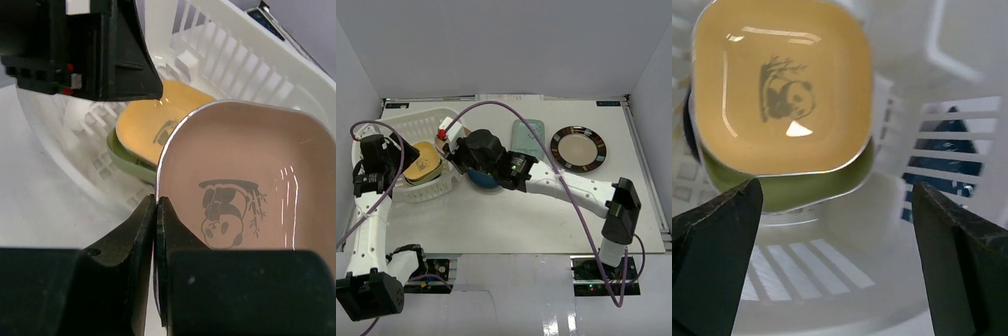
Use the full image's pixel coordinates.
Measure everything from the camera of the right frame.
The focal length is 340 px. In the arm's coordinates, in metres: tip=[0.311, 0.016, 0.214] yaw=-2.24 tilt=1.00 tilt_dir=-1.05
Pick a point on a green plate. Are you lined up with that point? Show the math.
Green plate: pixel (802, 192)
Where the gripper would land, going straight down: (762, 175)
Offset right in the picture ~ 0.035 m
Offset up in the picture ~ -0.016 m
Picture right, in the arm's axes = (cos(yaw), sin(yaw)) = (cos(-2.24), sin(-2.24)) = (-0.620, -0.784)
Picture up, in the arm's axes = (-sin(yaw), cos(yaw)) = (0.784, -0.620)
Move = offset right * picture right + offset up * picture up = 0.035 * (-0.620, -0.784) + (-0.016) * (0.784, -0.620) = (-0.034, -0.018) m
New position = tip + move = (0.311, 0.016) + (-0.034, -0.018) = (0.277, -0.002) m
Distance to move = sqrt((-0.034)**2 + (-0.018)**2) = 0.038 m
Lined up (within 0.02 m)? 0.038 >= 0.02, so no
